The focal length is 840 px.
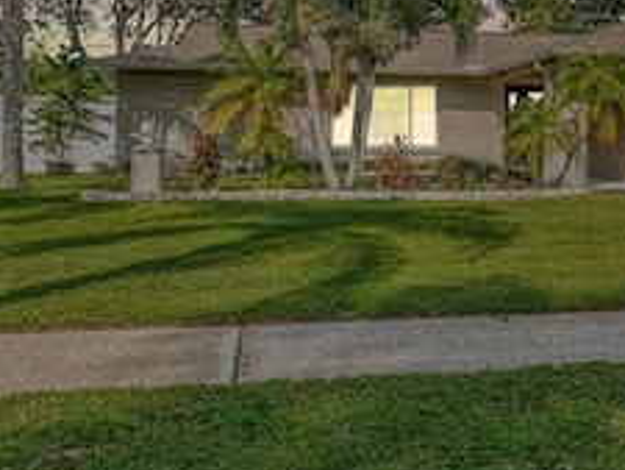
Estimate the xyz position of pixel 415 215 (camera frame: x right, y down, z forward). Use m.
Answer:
(1.34, -0.27, 10.67)

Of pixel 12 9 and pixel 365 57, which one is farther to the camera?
pixel 12 9

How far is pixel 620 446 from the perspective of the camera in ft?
11.2

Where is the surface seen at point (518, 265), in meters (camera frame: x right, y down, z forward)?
(1.85, 0.26, 7.37)

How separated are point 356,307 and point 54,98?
1449 centimetres

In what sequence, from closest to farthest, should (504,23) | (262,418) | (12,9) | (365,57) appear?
(262,418) < (365,57) < (12,9) < (504,23)

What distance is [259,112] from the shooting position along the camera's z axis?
1330cm

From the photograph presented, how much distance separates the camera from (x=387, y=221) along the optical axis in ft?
33.5

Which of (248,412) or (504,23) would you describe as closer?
(248,412)

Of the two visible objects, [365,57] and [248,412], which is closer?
[248,412]

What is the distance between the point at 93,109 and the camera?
1935 centimetres

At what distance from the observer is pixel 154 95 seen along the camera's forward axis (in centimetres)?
1707

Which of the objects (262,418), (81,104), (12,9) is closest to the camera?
(262,418)

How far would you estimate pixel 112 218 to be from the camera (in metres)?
10.9

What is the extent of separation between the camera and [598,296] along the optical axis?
6101mm

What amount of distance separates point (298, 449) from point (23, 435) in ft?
3.91

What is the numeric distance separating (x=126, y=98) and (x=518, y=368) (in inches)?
548

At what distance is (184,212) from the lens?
1134cm

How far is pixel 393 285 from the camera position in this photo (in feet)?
21.8

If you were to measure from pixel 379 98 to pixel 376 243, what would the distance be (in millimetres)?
9128

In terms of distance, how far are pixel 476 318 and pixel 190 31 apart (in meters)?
14.8

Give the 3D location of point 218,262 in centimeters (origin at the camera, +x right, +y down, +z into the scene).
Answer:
(-81, 22, 770)

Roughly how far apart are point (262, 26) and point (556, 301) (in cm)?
1605
